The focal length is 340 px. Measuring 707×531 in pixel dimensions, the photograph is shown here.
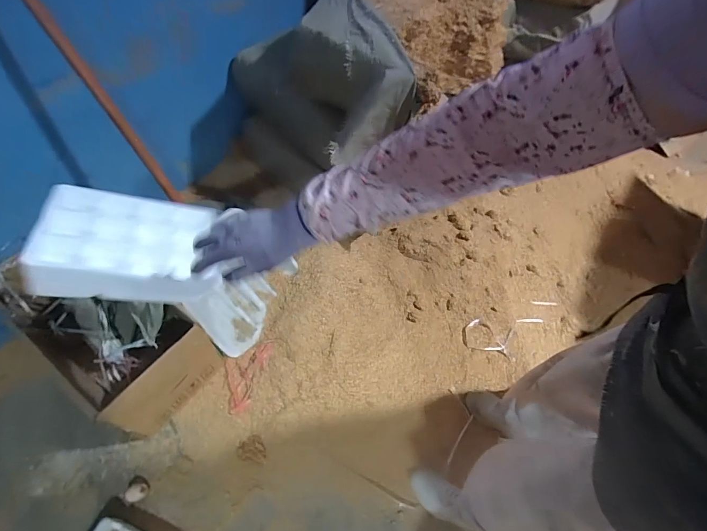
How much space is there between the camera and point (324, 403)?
3.747ft

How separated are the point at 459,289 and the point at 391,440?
62.0 centimetres

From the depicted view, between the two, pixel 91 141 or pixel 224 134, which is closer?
pixel 91 141

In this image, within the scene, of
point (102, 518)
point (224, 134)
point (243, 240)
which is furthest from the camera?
point (224, 134)

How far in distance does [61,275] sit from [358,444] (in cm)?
92.9

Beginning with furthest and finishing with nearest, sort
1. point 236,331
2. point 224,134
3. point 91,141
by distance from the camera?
point 224,134 > point 236,331 > point 91,141

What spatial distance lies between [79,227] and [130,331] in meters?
0.692

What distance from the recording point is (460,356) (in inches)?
49.10

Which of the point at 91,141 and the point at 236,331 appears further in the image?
the point at 236,331

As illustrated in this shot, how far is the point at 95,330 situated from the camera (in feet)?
3.400

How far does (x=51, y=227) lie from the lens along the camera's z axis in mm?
520

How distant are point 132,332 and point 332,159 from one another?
33.43 inches

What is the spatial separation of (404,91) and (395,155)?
639mm

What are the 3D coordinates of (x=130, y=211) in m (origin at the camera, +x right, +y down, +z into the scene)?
(-0.403, -0.097, 0.622)

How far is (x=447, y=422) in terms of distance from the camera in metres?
1.122

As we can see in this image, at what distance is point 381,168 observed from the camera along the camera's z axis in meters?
0.335

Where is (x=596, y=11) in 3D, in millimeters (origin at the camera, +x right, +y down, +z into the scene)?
(1129, -1173, 1581)

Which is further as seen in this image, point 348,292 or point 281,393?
point 348,292

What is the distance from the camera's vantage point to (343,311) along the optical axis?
1.332m

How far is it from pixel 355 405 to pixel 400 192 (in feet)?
3.199

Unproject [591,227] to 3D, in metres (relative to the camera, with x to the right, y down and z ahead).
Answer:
(1.154, -0.184, 1.653)

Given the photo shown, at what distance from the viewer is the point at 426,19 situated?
0.965m

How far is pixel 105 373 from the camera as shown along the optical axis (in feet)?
3.656
